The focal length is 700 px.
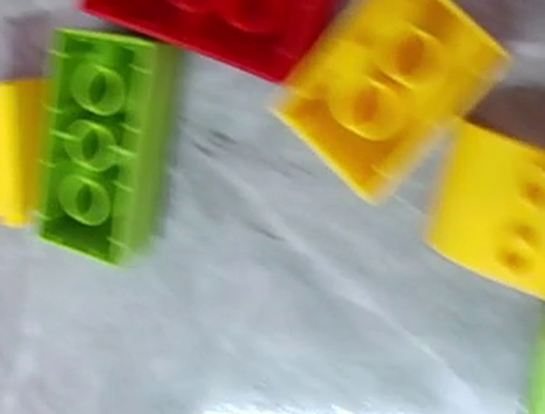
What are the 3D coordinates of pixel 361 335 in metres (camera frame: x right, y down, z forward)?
(0.025, 0.035, 0.191)

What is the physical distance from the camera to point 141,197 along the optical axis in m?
0.192

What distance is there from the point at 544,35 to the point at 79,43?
4.85 inches

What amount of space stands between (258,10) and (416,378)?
4.19 inches

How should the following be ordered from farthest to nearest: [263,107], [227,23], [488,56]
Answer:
[263,107], [227,23], [488,56]

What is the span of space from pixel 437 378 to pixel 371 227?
0.046 meters

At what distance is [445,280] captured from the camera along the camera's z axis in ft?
0.587

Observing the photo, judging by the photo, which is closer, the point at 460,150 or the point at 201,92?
the point at 460,150

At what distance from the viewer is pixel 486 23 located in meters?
0.163

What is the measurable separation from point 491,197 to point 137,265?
113mm

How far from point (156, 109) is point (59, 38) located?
0.034 meters

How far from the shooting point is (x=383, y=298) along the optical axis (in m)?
0.187

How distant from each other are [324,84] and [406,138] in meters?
0.023

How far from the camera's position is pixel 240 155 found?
7.68 inches

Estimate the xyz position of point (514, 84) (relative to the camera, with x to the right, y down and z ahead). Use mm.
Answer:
(60, -32, 163)

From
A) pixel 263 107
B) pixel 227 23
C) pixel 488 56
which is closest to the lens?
pixel 488 56

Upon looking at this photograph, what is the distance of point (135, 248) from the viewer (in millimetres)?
195

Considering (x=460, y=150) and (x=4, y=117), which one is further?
(x=4, y=117)

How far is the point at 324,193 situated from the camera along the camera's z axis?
188mm

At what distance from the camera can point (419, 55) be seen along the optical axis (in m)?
0.152

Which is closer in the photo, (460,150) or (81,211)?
(460,150)

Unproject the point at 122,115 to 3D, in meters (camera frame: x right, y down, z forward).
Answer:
(-0.041, -0.026, 0.189)

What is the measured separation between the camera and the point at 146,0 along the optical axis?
0.575 feet
